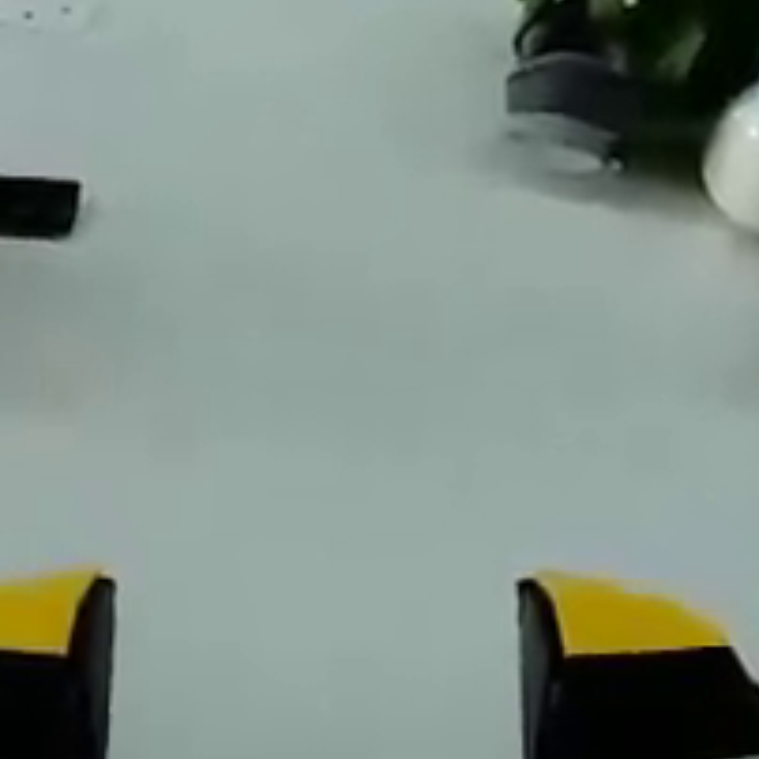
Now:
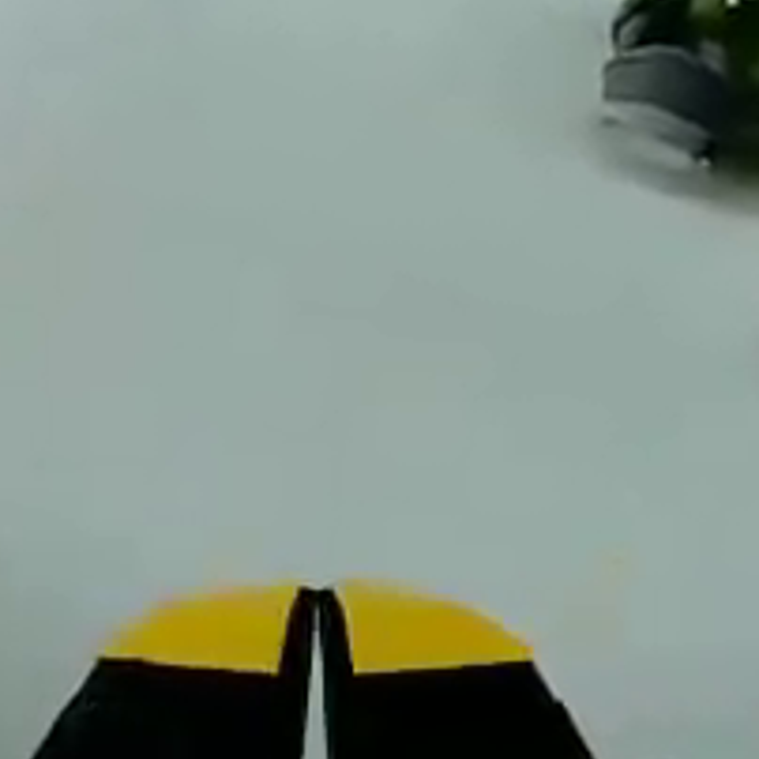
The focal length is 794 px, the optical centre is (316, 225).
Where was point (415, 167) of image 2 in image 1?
[324, 198]
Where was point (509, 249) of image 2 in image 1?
[422, 270]
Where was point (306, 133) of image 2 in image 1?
[214, 176]
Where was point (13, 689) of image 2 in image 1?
out of view
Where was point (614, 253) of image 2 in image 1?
[530, 263]
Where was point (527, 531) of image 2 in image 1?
[461, 545]
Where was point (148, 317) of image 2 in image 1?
[70, 371]
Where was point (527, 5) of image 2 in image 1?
[431, 26]
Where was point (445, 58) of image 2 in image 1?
[349, 87]
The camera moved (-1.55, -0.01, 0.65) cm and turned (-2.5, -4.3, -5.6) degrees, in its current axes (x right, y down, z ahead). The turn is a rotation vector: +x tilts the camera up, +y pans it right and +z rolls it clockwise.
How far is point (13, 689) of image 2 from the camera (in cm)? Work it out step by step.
Same point in image 1: out of view, so can't triangulate
Depth ≈ 20.5 cm
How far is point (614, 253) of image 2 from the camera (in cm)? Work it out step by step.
Same point in image 1: (530, 263)
Lens distortion: too large to triangulate
Depth ≈ 43.3 cm
